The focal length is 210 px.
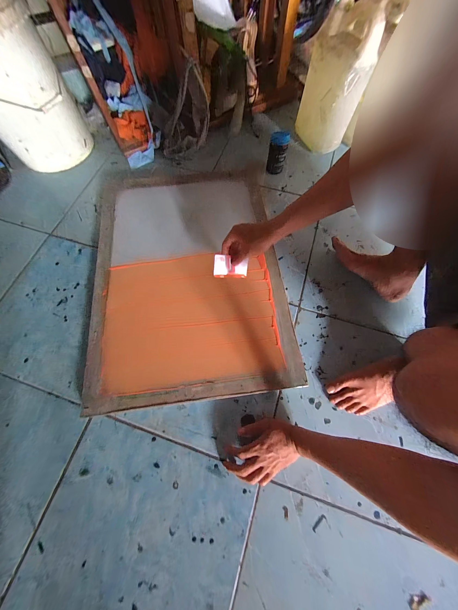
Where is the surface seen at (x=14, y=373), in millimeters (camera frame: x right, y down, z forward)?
(-528, 169, 511)

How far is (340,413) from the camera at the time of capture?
48.3 centimetres

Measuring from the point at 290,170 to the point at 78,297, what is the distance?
2.734 ft

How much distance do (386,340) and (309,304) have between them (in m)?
0.211

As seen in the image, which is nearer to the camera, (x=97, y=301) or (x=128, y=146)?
(x=97, y=301)

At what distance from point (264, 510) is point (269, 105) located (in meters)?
1.287

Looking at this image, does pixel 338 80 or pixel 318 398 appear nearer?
pixel 318 398

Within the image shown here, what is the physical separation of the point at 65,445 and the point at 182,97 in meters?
1.052

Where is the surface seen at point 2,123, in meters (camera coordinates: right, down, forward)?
(-0.655, -0.526, 0.601)

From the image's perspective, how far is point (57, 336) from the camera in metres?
0.541

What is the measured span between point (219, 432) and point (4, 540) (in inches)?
17.81

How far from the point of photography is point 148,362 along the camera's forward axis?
49.9cm

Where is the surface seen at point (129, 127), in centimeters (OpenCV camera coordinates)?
(-33.7, -59.9, 70.1)

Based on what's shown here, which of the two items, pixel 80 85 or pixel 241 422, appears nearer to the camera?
pixel 241 422

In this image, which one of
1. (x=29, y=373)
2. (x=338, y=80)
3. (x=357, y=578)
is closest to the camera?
(x=357, y=578)

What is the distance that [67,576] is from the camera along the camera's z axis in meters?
0.384

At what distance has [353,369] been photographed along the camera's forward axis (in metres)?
0.512

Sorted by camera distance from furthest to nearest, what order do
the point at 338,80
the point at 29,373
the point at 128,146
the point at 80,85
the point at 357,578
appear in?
the point at 80,85
the point at 128,146
the point at 338,80
the point at 29,373
the point at 357,578

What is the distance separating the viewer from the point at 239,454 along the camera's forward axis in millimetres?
423

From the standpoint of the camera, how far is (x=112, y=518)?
1.366 ft

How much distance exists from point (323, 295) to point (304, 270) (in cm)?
9.4

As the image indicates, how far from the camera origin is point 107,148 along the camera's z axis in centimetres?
80.2

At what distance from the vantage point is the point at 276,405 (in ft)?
1.601
